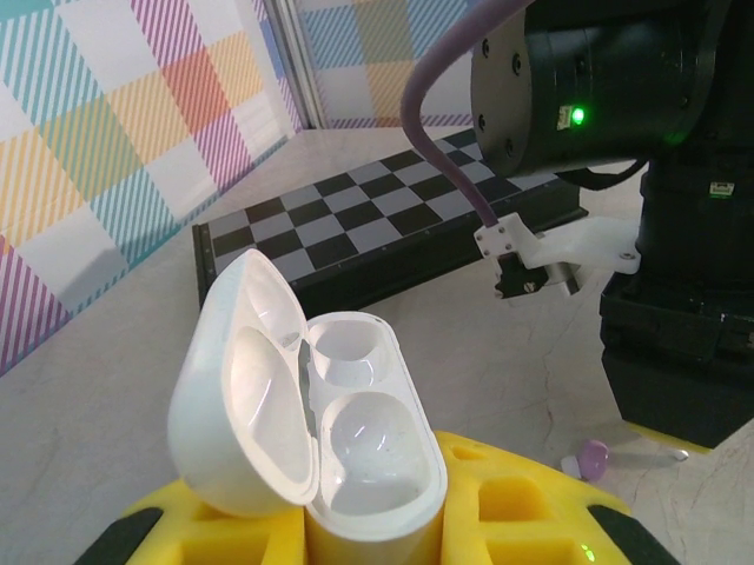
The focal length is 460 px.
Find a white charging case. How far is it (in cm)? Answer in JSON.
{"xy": [344, 447], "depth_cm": 7.6}
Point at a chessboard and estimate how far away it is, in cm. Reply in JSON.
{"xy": [365, 234], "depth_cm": 41.0}
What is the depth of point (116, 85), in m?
0.529
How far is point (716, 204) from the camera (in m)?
0.170
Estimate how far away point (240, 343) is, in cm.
6.9
